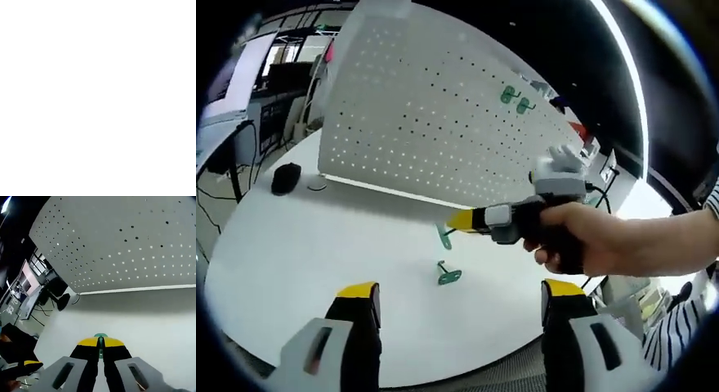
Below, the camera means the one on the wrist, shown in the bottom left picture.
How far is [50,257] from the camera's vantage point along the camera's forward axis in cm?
27.1

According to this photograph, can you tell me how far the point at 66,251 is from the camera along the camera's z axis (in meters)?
0.23

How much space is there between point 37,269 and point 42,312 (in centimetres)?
322.2

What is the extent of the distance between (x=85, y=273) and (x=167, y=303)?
0.855 ft

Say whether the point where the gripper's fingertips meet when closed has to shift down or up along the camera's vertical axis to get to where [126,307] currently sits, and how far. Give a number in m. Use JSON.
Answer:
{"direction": "up", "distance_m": 0.022}

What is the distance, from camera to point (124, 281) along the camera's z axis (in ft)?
0.81

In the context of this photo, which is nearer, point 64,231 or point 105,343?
point 105,343

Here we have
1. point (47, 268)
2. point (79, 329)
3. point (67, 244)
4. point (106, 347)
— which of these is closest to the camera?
point (106, 347)

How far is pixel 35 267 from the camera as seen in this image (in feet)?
14.48

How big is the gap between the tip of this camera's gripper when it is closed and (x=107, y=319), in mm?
112

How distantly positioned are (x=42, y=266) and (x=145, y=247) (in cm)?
573.3

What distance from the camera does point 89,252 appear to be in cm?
21.1

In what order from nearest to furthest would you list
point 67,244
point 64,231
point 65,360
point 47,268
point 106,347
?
1. point 65,360
2. point 106,347
3. point 64,231
4. point 67,244
5. point 47,268

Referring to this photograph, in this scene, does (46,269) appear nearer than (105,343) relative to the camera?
No

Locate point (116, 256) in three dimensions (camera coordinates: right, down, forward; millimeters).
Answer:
(44, -91, 193)

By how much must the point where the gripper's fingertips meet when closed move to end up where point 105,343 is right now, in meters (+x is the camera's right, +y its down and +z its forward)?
(-0.006, -0.005, -0.044)

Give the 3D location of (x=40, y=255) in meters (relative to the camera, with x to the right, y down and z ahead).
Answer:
(-3.589, -2.415, 4.087)

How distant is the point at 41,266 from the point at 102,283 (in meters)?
5.59

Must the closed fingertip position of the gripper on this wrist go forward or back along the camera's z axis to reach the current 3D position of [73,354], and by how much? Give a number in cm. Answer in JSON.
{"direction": "back", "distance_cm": 6.6}

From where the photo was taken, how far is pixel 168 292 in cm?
18.3

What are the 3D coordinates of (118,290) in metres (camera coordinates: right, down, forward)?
(0.071, -0.013, 0.291)

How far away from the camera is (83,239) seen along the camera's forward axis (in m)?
0.18

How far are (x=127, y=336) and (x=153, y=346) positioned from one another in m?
0.07

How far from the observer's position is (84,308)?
0.32 m

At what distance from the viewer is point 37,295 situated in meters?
0.47

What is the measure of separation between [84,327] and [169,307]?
0.25m
